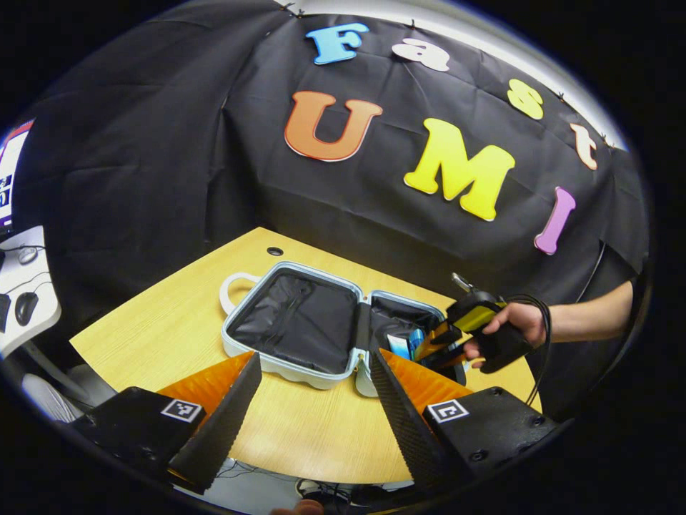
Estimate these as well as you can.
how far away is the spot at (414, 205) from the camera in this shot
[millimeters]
Somewhere near 674 millimeters.
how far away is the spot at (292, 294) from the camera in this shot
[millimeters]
Somewhere near 450 millimeters.
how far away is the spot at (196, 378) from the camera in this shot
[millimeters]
Somewhere near 86 millimeters.
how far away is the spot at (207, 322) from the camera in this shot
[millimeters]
Somewhere near 336 millimeters.
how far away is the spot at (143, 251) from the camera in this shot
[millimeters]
Somewhere near 583 millimeters.
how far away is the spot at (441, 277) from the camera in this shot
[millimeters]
Somewhere near 754 millimeters.
